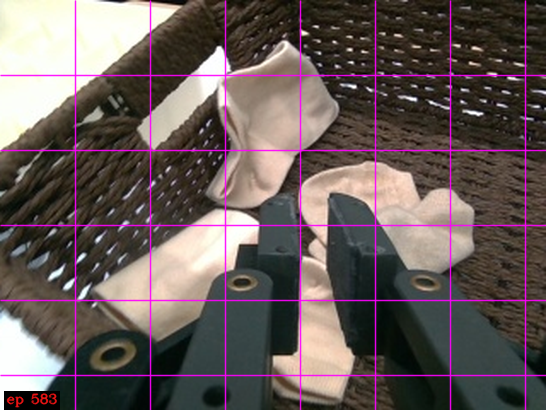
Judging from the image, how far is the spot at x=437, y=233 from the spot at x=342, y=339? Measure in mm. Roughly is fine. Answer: Approximately 76 mm
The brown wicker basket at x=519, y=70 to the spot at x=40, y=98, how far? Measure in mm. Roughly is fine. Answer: Approximately 396 mm
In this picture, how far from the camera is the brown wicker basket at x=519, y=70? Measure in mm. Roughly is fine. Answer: Approximately 228 mm
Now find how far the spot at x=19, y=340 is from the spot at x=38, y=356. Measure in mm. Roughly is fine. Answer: Approximately 19 mm
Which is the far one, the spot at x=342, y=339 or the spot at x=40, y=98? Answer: The spot at x=40, y=98
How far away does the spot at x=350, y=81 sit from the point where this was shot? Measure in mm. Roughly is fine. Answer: Approximately 303 mm
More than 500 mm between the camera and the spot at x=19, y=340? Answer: No
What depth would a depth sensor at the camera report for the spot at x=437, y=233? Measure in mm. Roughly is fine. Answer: Approximately 197 mm
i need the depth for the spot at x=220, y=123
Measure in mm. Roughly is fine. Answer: Approximately 241 mm
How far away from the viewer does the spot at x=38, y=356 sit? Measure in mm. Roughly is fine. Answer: Approximately 218 mm
